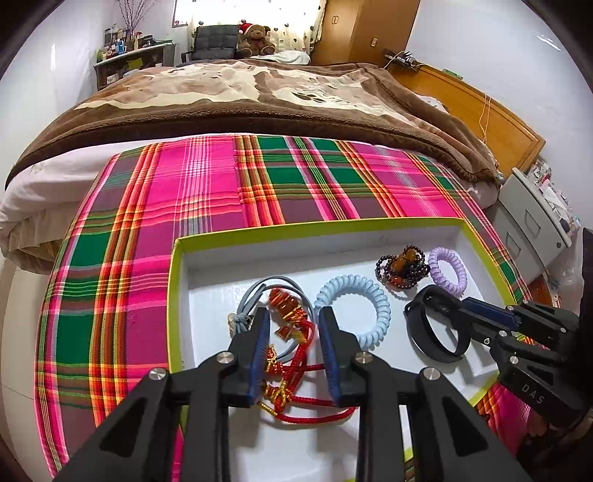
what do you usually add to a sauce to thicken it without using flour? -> a cornstarch slurry
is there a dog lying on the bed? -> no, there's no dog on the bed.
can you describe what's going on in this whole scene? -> a gripper with dark jaws is reaching over a white tray with a green rim that holds hair ties and other small bands. the tray sits on a bright plaid cloth, mostly pink and green. behind it there's a bed with a brown blanket, plus a desk, a chair and a wardrobe further back.
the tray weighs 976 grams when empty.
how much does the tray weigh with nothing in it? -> it weighs 976 grams when empty.
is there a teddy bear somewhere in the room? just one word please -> yes
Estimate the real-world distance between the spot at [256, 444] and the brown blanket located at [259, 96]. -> approx. 755 mm
